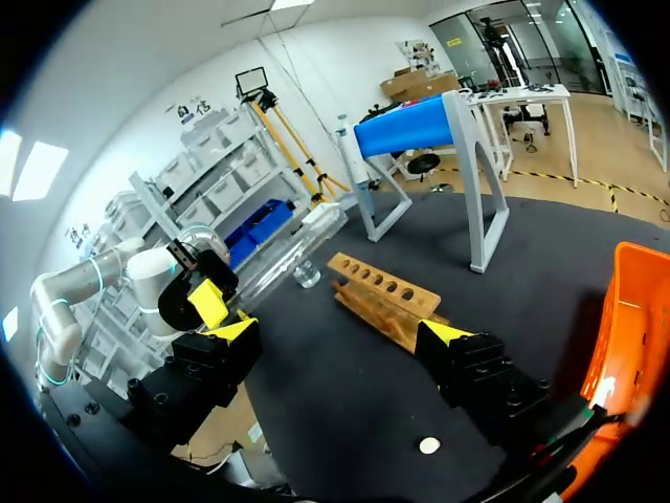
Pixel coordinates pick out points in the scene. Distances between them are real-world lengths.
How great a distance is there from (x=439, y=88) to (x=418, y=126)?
3.122m

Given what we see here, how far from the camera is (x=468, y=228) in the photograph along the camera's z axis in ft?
1.311

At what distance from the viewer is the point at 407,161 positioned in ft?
7.384

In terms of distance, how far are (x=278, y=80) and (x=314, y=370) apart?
2.878 metres

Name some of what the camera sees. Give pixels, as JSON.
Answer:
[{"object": "tube", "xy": [283, 258]}]

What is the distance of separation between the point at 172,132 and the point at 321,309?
2468 mm

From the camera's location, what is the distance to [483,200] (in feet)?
1.400

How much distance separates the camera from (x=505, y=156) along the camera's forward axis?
1.690 m

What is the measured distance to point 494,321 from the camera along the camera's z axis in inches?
9.57

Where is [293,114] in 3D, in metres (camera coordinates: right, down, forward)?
(-0.544, -1.538, 2.266)

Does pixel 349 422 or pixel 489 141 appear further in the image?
pixel 489 141

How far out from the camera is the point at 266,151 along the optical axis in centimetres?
209.0

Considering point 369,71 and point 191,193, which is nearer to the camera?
point 191,193

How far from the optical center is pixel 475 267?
12.47 inches

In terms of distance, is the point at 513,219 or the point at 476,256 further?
the point at 513,219

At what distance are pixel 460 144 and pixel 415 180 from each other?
2315 mm

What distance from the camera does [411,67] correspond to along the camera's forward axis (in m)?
2.936

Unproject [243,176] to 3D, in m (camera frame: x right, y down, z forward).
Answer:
(-0.799, -0.563, 1.656)
